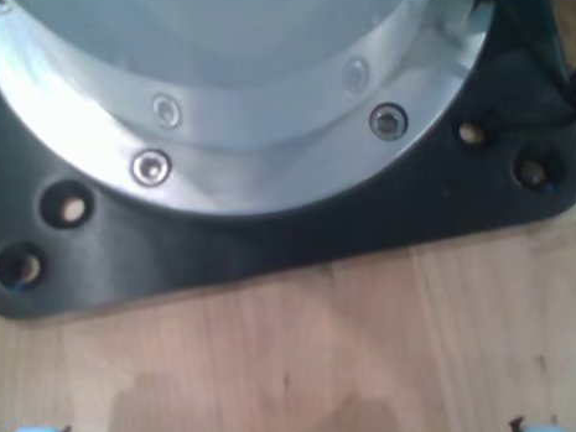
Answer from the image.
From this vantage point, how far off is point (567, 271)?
17.8 cm
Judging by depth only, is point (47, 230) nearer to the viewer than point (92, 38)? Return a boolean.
False
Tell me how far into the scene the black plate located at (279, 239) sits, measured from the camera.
16.5 cm
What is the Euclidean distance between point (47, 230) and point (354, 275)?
7.3 cm
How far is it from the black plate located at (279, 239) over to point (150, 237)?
3.1 cm
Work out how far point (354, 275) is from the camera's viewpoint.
17.9 cm
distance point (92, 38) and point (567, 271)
12.6 cm
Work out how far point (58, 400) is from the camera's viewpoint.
17.6 cm
